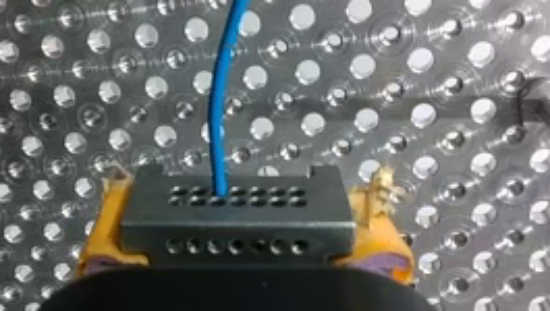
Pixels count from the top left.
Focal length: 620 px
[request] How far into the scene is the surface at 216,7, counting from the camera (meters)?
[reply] 0.231 meters
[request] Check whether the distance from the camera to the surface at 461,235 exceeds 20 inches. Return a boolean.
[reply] False
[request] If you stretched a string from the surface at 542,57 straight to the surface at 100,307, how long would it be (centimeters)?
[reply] 19.0 centimeters
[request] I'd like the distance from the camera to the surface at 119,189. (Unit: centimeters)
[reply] 13.1 centimeters
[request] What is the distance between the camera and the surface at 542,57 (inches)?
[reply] 8.7 inches
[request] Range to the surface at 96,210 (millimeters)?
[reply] 266 millimeters
